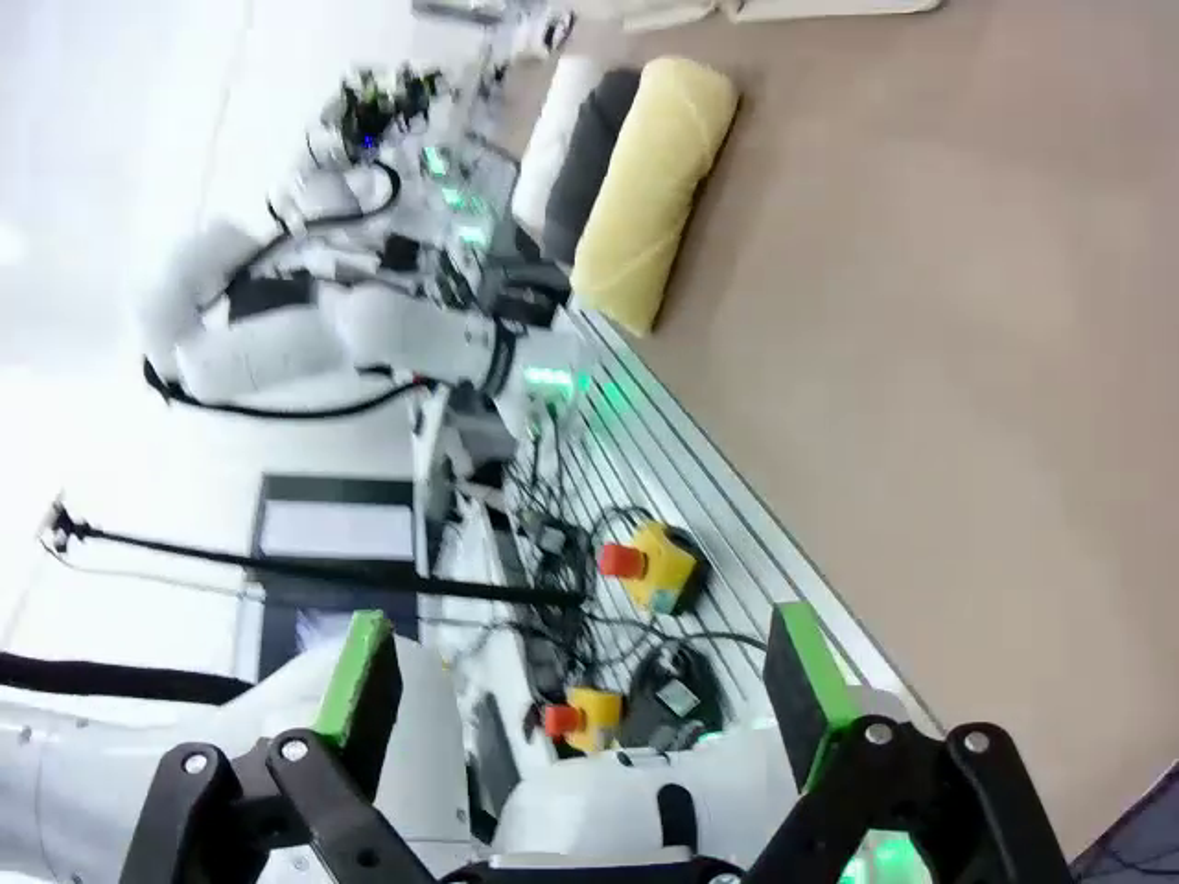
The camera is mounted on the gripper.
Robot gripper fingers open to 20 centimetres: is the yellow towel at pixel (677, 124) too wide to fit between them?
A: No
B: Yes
A: No
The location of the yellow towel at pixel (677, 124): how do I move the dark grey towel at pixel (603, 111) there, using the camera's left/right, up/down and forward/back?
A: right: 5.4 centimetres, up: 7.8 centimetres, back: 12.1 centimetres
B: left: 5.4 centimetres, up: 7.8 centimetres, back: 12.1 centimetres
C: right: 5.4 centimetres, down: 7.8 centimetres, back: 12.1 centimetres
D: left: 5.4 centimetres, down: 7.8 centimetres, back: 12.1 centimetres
C: right: 5.4 centimetres, down: 7.8 centimetres, back: 12.1 centimetres
